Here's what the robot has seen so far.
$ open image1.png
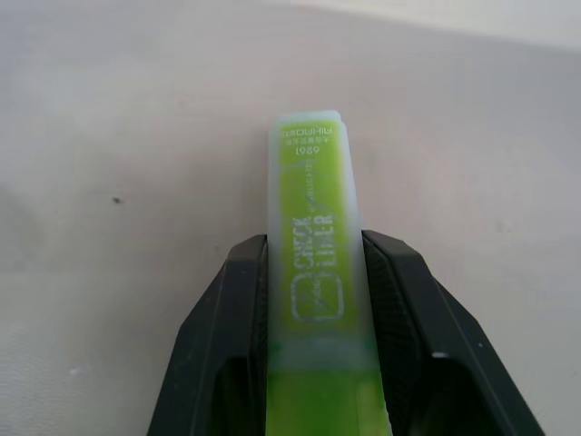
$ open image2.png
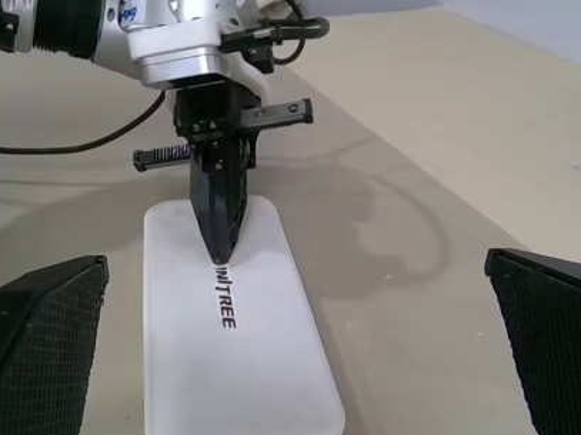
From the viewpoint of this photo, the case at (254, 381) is 254 millimeters away.
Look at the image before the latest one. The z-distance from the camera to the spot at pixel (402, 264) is 72 millimeters.
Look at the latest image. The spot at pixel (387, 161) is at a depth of 508 millimeters.
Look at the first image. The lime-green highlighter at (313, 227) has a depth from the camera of 89 millimeters.
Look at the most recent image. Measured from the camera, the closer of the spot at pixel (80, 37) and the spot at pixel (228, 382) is the spot at pixel (228, 382).
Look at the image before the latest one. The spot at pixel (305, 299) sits 79 millimeters from the camera.
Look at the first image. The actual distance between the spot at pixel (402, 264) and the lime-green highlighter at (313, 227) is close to 25 millimeters.
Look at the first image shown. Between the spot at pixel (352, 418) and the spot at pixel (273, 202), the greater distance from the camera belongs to the spot at pixel (273, 202).
